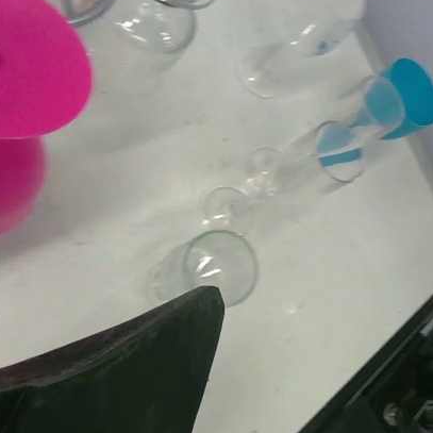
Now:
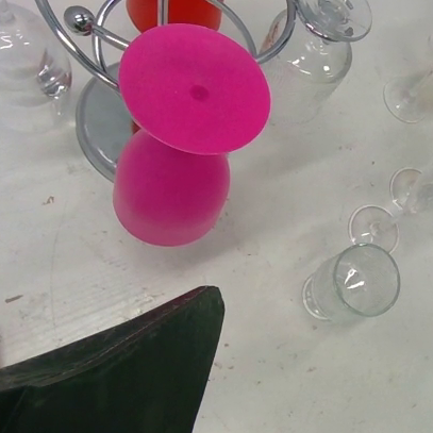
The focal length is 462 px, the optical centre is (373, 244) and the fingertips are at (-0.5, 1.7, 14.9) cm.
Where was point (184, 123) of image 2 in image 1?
out of view
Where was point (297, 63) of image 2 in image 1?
[129, 26]
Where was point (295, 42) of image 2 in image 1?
[125, 1]
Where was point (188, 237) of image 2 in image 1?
out of view
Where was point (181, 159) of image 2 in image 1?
out of view
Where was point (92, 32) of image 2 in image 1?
out of view
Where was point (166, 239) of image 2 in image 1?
out of view
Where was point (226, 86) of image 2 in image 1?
[28, 52]
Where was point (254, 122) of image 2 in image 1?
[71, 100]
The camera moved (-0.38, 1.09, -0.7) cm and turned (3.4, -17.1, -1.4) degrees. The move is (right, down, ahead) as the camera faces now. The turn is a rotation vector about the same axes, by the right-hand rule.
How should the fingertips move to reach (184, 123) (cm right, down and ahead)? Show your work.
Match in image 1: out of view, so can't triangulate
Depth by eye ≈ 23.2 cm
Right of the camera = (x - centre x) × depth / focal length = (184 - 373) × 23.2 / 462 = -9.5 cm
Down from the camera = (y - centre y) × depth / focal length = (123 - 244) × 23.2 / 462 = -6.1 cm
Offset = (right, down, depth) - fingertips = (-9.5, -6.1, 23.2) - (-0.5, 1.7, 14.9) = (-9.0, -7.8, 8.3) cm
Between the fingers? no
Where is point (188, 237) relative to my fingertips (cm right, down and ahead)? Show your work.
Match in image 1: out of view, so can't triangulate
Depth by eye ≈ 35.8 cm
Right of the camera = (x - centre x) × depth / focal length = (188 - 373) × 35.8 / 462 = -14.3 cm
Down from the camera = (y - centre y) × depth / focal length = (237 - 244) × 35.8 / 462 = -0.5 cm
Offset = (right, down, depth) - fingertips = (-14.3, -0.5, 35.8) - (-0.5, 1.7, 14.9) = (-13.8, -2.2, 20.9) cm
Between the fingers? no
